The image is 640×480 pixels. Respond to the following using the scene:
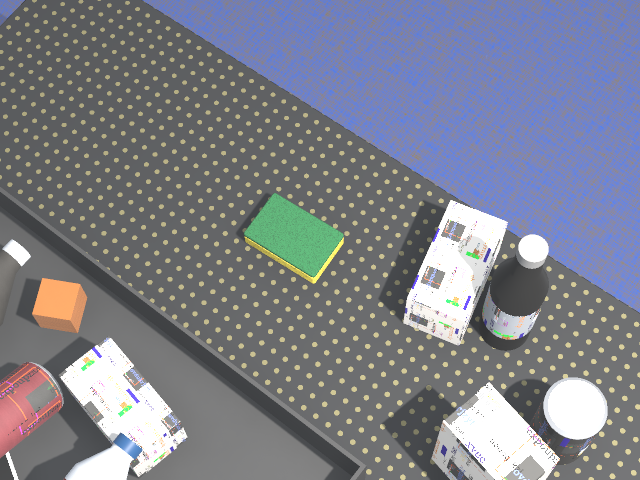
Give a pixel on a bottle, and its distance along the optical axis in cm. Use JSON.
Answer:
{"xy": [515, 296], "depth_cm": 128.7}

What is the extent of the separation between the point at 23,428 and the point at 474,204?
140.0 centimetres

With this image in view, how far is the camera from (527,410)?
1.40 m

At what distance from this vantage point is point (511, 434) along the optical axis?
48.21 inches

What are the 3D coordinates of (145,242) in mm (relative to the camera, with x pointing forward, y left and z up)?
(1485, 209, -3)

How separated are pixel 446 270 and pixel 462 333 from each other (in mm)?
74

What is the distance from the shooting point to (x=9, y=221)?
4.905 feet

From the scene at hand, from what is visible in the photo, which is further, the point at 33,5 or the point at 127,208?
the point at 33,5

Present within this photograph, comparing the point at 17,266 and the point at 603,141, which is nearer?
the point at 17,266

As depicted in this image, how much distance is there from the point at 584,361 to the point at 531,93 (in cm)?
131.6

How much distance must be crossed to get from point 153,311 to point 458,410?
1.207ft

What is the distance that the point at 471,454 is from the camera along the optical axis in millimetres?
1221

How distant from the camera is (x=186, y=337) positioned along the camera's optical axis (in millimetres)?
1375

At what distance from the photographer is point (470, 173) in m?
2.57

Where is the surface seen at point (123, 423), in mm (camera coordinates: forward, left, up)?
(1314, 209, -195)

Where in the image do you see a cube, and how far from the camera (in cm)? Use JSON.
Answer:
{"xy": [59, 305], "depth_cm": 140.3}

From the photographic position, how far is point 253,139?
1.54 metres

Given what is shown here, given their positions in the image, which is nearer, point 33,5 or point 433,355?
point 433,355

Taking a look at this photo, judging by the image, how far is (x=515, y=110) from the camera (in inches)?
103.56
